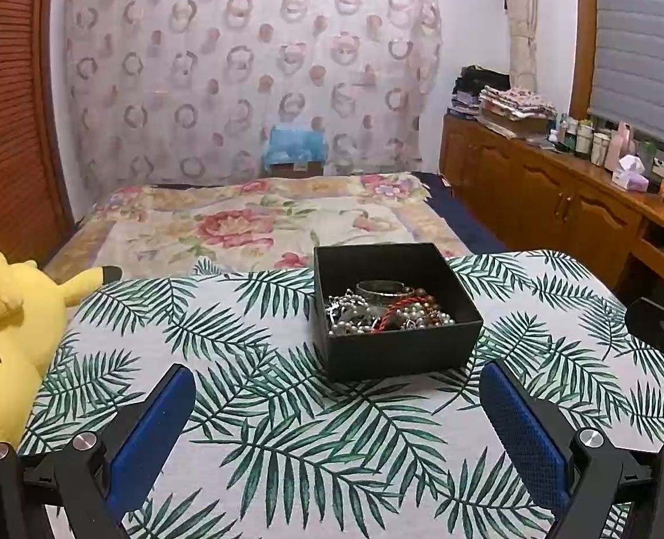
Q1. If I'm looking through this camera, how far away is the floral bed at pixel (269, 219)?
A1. 1.200 m

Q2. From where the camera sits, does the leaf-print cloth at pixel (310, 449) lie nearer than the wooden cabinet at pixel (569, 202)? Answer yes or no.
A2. Yes

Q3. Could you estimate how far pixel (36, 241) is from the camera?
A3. 0.872 m

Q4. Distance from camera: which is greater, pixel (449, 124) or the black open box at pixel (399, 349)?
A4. Pixel (449, 124)

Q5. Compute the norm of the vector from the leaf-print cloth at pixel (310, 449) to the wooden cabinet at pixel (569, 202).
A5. 1.492 m

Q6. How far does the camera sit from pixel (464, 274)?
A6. 0.421 m

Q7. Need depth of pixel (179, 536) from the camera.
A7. 0.165 m

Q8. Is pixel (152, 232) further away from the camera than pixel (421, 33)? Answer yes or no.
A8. No

